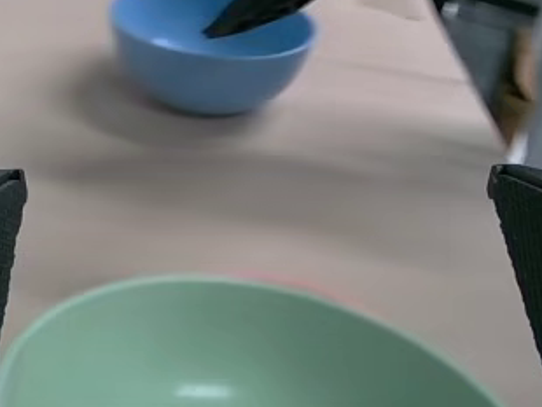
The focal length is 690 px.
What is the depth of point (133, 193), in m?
0.358
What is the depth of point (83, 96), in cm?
43.7
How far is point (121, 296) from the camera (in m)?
0.224
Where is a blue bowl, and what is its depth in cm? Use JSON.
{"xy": [170, 65], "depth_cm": 39.1}
